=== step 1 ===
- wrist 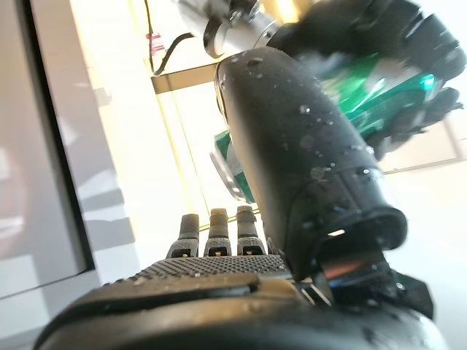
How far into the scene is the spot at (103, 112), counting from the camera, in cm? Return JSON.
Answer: {"estimate_cm": 24.5}
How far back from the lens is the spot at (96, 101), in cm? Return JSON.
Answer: {"estimate_cm": 24.5}
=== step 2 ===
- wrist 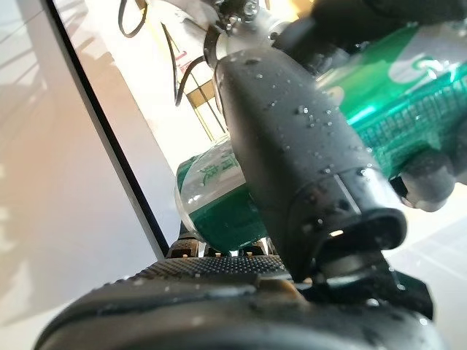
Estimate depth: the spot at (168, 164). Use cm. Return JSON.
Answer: {"estimate_cm": 25.6}
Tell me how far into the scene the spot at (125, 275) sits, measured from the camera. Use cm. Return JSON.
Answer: {"estimate_cm": 28.8}
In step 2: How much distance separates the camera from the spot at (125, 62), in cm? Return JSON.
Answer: {"estimate_cm": 27.3}
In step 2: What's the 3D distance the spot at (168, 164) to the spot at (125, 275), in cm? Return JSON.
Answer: {"estimate_cm": 16.0}
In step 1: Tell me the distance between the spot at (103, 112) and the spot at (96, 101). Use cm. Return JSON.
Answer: {"estimate_cm": 1.3}
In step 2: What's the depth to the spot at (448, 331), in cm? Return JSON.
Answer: {"estimate_cm": 25.7}
